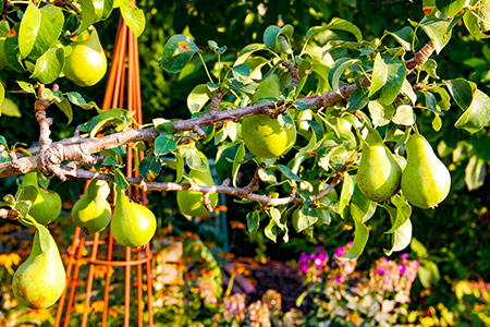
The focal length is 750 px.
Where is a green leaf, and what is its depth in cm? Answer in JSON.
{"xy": [337, 26], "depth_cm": 99.9}
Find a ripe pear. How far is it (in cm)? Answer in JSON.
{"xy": [40, 276], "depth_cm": 92.8}
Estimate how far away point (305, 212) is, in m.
1.131
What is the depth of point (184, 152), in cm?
101.1
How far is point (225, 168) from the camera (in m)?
1.161
